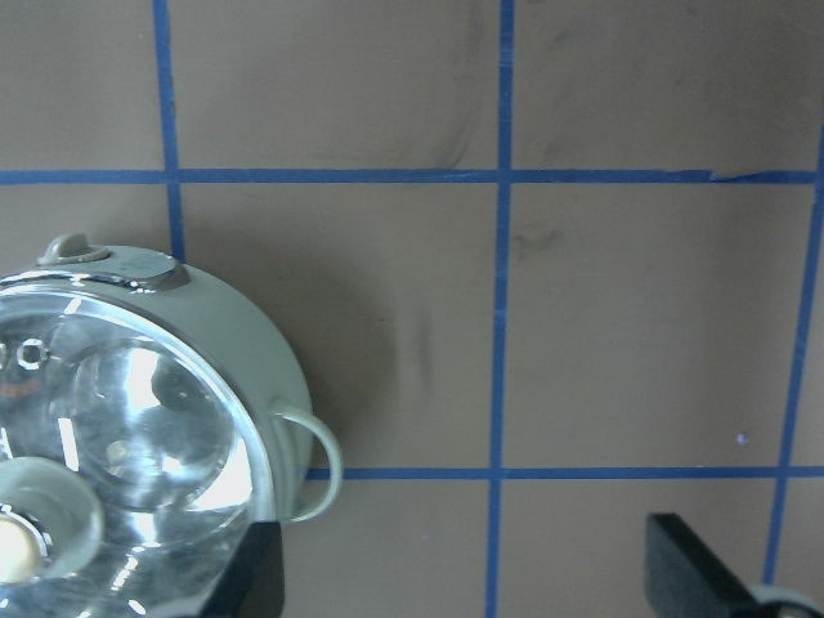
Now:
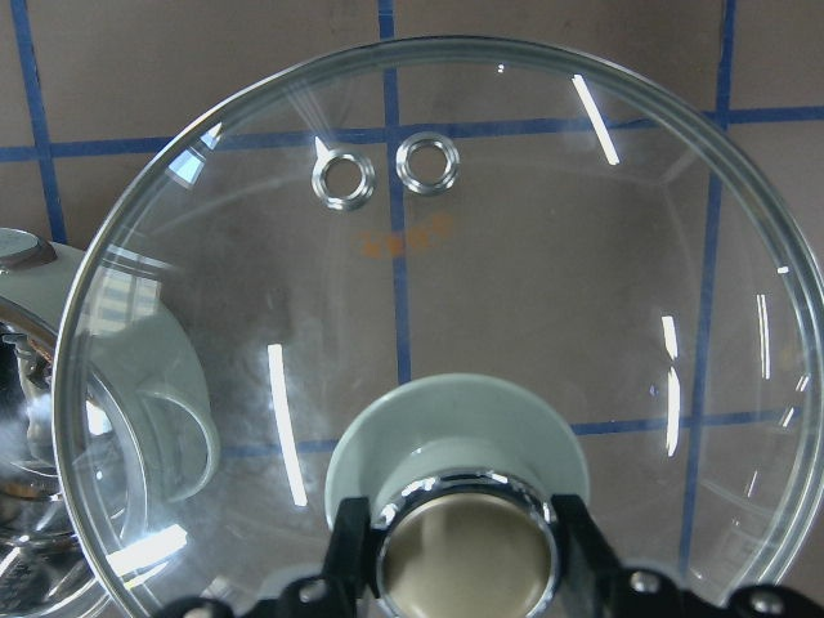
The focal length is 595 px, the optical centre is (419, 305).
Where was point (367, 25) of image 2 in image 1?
[488, 74]
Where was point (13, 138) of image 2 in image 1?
[146, 162]
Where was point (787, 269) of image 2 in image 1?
out of view
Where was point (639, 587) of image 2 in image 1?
on the gripper
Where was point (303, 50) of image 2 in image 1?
[425, 95]
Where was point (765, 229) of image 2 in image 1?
out of view
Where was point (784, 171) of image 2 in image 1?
out of view
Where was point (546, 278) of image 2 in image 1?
[642, 323]
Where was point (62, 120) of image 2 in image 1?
[193, 148]
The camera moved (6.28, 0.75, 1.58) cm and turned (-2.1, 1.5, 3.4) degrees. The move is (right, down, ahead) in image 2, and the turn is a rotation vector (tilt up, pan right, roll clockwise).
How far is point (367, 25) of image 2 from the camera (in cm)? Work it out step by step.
In image 1: (488, 74)
Lens distortion: small
Corrected for the turn = (488, 74) rotated by (2.1, -1.5, -3.4) degrees = (459, 46)
Disparity in x = 459 - 367 = 92 px
Pixels from centre = 459 - 419 = 40 px
Depth = (focal length · move right - pixels from centre · move ahead) / disparity = (595 · 6.28 - 40 · 1.58) / 92 = (3736.6 - 63.2) / 92 = 3673.4 / 92 = 39.9 cm
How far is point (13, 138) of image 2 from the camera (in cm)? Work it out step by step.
In image 1: (146, 162)
Lens distortion: small
Corrected for the turn = (146, 162) rotated by (2.1, -1.5, -3.4) degrees = (115, 154)
Disparity in x = 115 - 13 = 102 px
Pixels from centre = 115 - 419 = -304 px
Depth = (focal length · move right - pixels from centre · move ahead) / disparity = (595 · 6.28 - (-304) · 1.58) / 102 = (3736.6 - (-480.32)) / 102 = 4216.92 / 102 = 41.3 cm
